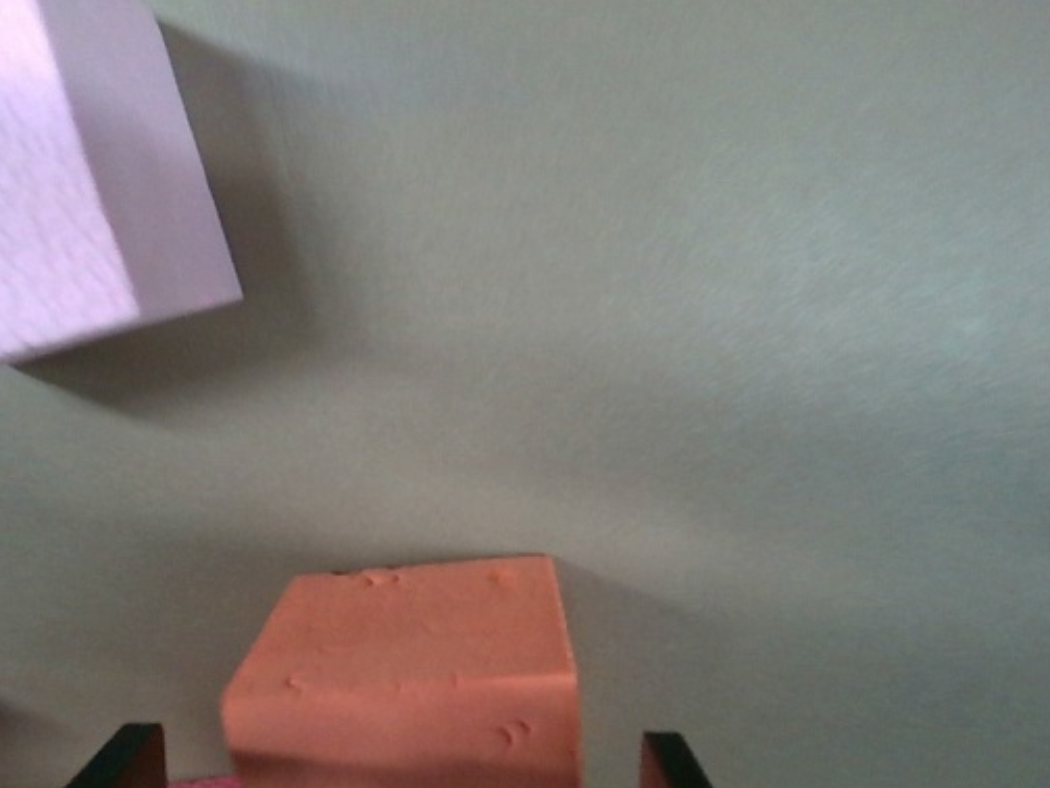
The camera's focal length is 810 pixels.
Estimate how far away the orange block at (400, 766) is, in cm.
14.2
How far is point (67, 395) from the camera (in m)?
0.187
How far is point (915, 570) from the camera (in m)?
0.192
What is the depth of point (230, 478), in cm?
19.0
